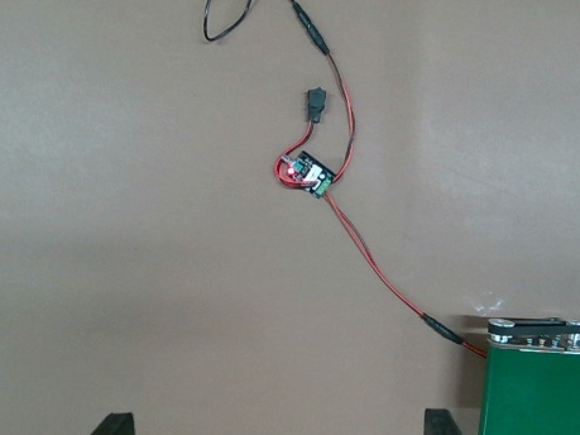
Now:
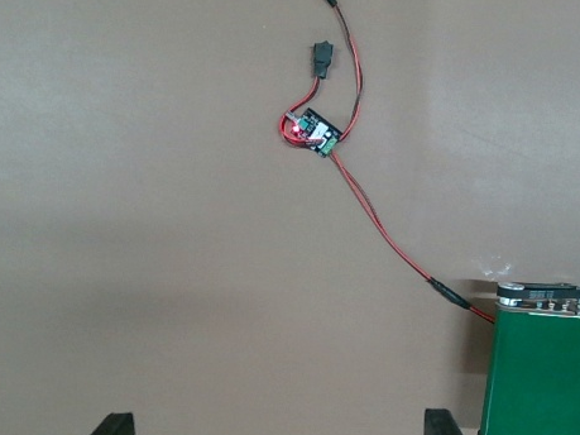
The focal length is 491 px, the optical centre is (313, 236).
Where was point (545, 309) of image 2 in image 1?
[535, 345]
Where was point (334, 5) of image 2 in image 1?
[327, 53]
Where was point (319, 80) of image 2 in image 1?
[312, 124]
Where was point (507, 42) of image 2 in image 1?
[493, 86]
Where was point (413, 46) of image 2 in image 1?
[403, 91]
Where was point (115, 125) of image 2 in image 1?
[116, 169]
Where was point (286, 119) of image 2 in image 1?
[281, 162]
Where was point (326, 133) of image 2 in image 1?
[320, 175]
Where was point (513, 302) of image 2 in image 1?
[504, 339]
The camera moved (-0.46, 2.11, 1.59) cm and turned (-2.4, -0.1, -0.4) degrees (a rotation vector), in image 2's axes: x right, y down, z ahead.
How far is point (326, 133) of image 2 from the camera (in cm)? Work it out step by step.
Same point in image 1: (320, 175)
Lens distortion: small
Corrected for the turn = (320, 175) rotated by (2.4, 0.1, 0.4) degrees = (321, 154)
Parallax in y = 154 − 133 = 21 px
Pixels from centre = 154 − 236 = -82 px
Depth = (focal length × move down − pixels from centre × move ahead) ÷ parallax = (491 × 2.11 − (-82) × 1.59) ÷ 21 = (1036.01 − (-130.38)) ÷ 21 = 1166.39 ÷ 21 = 55.5 cm
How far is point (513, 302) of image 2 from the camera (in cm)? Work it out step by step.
Same point in image 1: (504, 339)
Lens distortion: small
Corrected for the turn = (504, 339) rotated by (2.4, 0.1, 0.4) degrees = (503, 319)
Parallax in y = 319 − 302 = 17 px
Pixels from centre = 319 − 236 = 83 px
Depth = (focal length × move down − pixels from centre × move ahead) ÷ parallax = (491 × 2.11 − 83 × 1.59) ÷ 17 = (1036.01 − 131.97) ÷ 17 = 904.04 ÷ 17 = 53.2 cm
